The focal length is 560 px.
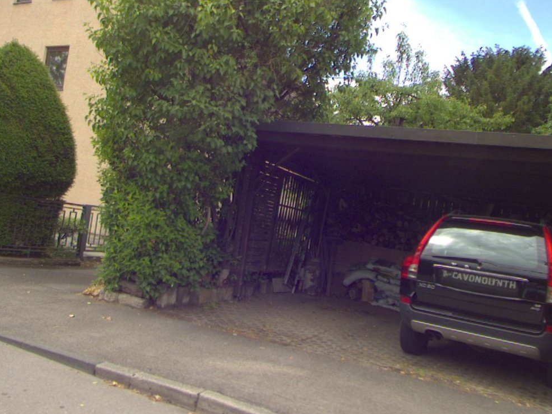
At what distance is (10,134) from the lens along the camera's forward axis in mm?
9237

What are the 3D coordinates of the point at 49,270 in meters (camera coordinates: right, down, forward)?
(-4.12, 1.11, 9.86)

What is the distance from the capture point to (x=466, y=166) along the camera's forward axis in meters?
7.35

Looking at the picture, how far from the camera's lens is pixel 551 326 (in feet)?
17.7

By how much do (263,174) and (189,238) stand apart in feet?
6.62

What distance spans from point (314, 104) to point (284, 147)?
4.11 feet

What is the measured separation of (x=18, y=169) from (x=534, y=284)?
8.05m

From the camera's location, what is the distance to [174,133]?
709 cm

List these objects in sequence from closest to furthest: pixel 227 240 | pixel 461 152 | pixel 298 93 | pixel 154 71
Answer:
pixel 461 152, pixel 154 71, pixel 227 240, pixel 298 93

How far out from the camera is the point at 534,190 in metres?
8.35

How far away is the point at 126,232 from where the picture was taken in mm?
7327

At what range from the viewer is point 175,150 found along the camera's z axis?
23.8 feet

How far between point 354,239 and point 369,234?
0.32 metres

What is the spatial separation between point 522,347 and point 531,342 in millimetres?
106

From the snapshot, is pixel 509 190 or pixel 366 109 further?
pixel 366 109

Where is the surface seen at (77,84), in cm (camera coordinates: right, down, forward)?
(-602, -356, 1654)

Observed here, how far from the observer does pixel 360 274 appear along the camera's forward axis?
10891 mm

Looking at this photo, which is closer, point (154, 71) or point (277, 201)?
point (154, 71)

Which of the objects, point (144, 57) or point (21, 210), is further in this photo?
point (21, 210)

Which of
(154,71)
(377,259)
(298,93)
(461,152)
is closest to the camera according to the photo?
(461,152)

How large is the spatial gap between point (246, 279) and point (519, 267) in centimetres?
445

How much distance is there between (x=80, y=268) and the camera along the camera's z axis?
10868 millimetres

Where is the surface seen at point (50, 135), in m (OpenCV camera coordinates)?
(-4.12, -1.26, 9.93)
